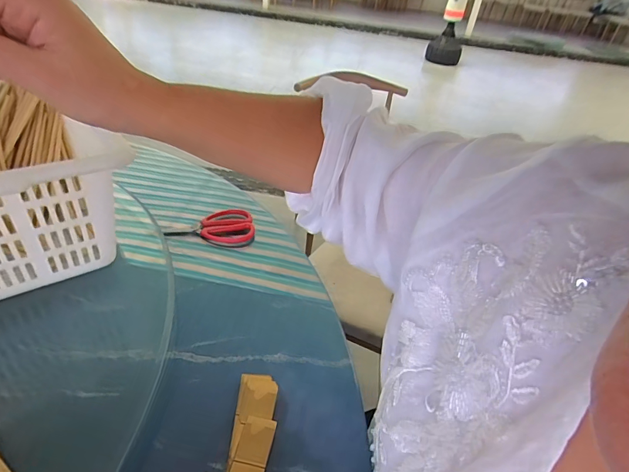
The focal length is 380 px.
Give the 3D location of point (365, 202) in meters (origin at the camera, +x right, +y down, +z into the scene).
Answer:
(0.046, -0.029, 0.339)

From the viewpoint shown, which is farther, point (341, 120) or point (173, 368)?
point (173, 368)

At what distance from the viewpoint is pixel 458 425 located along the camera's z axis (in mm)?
250

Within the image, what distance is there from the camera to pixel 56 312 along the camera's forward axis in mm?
497

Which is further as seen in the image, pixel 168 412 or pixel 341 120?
pixel 168 412

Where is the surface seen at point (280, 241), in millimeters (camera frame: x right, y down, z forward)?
(-60, 10, 672)

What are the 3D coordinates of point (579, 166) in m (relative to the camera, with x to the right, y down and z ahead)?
(0.150, -0.039, 0.216)

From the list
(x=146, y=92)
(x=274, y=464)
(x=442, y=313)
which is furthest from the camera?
(x=274, y=464)

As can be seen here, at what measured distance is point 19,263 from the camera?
1.425 feet

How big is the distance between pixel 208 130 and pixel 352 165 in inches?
4.99

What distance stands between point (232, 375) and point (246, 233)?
0.877ft

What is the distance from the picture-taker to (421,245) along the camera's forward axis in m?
0.281

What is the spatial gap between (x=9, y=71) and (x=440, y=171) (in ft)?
0.885

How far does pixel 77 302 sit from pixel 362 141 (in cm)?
42.5

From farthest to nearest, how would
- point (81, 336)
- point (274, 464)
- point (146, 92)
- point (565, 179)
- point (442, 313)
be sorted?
point (81, 336) → point (274, 464) → point (442, 313) → point (146, 92) → point (565, 179)

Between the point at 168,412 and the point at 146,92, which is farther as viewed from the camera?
the point at 168,412

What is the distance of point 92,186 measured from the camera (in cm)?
42.8

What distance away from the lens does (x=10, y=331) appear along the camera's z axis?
0.472 meters

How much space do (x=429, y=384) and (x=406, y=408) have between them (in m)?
0.028

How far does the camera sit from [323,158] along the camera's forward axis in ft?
1.129

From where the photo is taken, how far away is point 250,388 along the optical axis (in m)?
0.414

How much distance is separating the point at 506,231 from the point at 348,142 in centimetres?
16.6

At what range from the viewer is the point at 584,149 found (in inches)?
8.56
